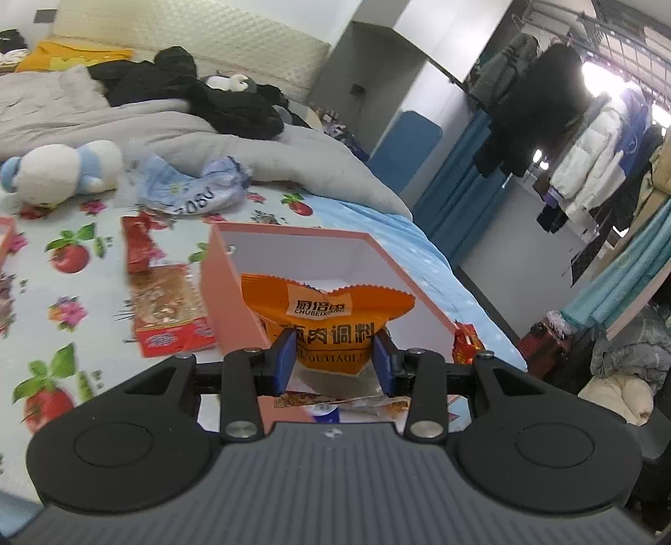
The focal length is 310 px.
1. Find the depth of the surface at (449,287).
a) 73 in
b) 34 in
b)
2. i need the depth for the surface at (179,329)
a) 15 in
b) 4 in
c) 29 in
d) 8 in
a)
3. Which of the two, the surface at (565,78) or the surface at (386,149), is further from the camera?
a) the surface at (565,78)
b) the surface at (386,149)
b)
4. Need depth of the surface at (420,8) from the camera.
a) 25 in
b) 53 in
b)
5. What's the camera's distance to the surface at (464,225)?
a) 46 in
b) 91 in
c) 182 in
b)
